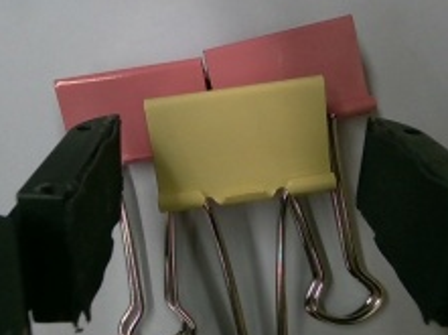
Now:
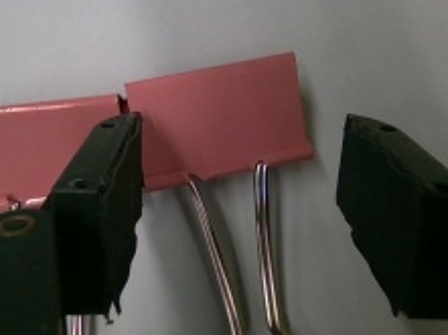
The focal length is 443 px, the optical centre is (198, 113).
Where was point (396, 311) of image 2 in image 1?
on the gripper
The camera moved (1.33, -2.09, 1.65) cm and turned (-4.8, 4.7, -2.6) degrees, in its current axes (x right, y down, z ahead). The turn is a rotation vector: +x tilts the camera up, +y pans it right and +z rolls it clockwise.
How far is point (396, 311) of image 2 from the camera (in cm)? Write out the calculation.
In image 1: it moves with the camera, so can't triangulate
Depth by eye ≈ 7.3 cm
